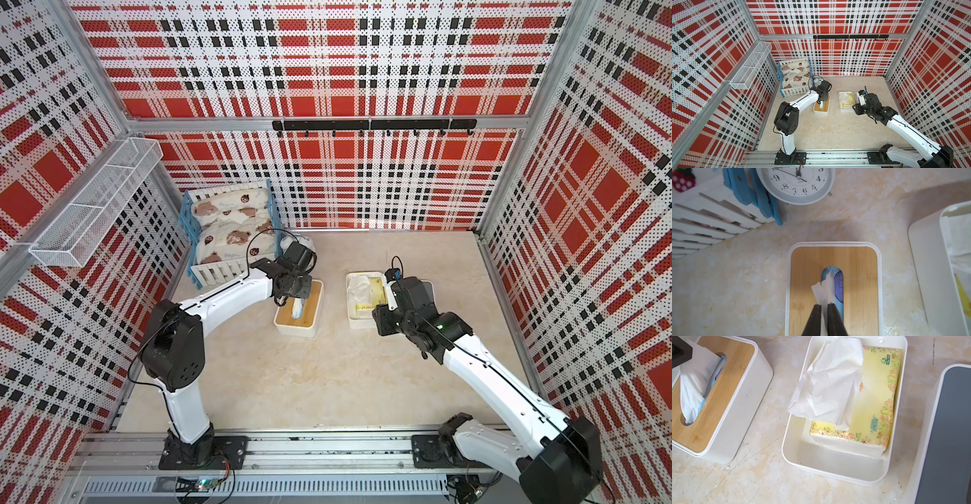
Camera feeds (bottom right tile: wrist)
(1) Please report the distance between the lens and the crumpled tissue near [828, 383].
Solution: 25.5 centimeters
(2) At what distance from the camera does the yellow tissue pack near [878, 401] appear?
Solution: 24.0 centimeters
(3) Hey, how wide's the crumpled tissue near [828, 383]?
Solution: 7.8 centimeters
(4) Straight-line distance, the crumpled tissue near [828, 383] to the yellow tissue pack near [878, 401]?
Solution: 6.4 centimeters
